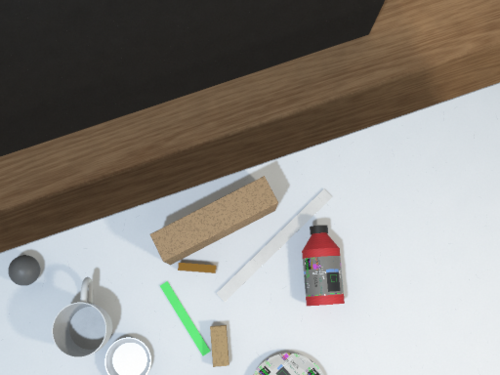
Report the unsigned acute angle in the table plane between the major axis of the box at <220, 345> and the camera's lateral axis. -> 85°
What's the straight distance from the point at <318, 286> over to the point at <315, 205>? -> 15 cm
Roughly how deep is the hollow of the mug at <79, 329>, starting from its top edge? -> 8 cm
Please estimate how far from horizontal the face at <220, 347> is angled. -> 0°
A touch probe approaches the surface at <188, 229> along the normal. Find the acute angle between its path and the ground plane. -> 90°
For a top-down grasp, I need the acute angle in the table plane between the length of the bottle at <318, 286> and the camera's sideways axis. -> 86°
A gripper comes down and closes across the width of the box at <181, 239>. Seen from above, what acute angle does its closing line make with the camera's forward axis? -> 27°
